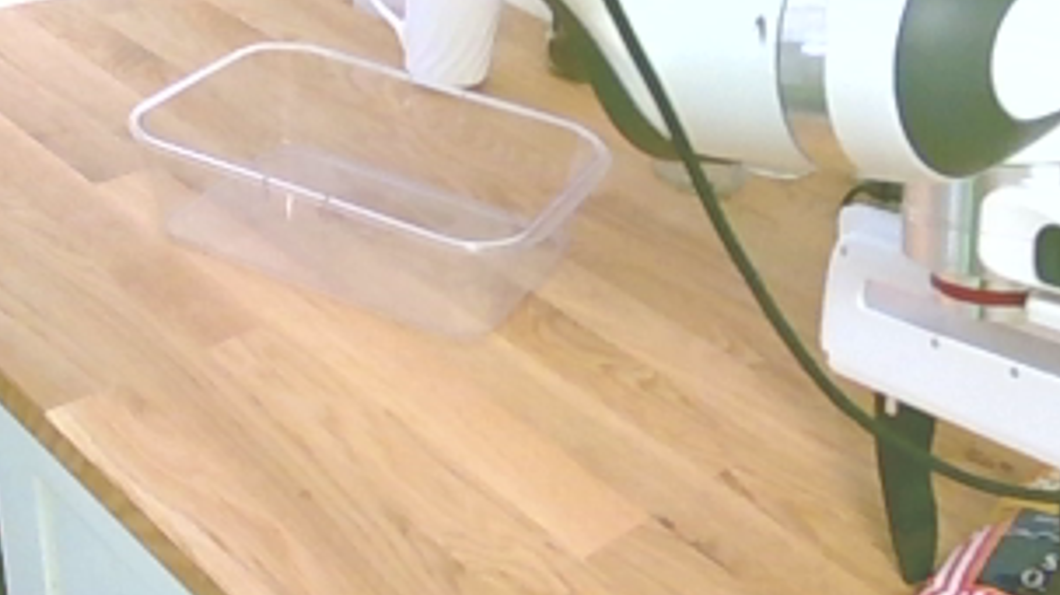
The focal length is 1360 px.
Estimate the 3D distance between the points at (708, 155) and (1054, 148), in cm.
12.6
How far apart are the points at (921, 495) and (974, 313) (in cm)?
10.9
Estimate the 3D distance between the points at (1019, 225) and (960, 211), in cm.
2.5
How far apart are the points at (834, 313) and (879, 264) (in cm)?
4.3
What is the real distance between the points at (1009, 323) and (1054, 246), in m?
0.06
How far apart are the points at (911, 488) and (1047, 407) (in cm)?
10.8
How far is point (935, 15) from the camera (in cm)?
42.2
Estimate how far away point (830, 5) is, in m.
0.44
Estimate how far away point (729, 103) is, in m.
0.49
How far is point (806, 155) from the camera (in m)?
0.48
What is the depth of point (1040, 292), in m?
0.52
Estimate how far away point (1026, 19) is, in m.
0.43
